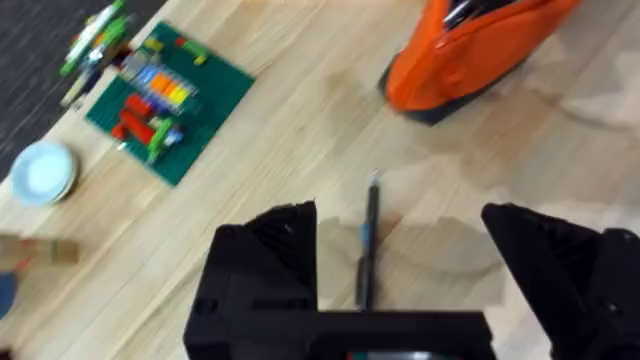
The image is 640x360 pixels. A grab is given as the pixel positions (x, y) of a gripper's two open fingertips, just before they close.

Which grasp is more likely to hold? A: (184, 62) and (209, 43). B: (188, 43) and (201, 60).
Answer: A

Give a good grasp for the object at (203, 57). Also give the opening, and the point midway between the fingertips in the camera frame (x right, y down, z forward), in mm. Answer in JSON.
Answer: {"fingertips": [[185, 61], [204, 42]], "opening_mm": 33, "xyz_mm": [-150, -162, 448]}

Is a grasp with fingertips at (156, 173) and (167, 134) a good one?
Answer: No

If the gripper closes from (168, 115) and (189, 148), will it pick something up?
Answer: Yes

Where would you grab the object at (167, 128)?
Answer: [[143, 168], [189, 119]]

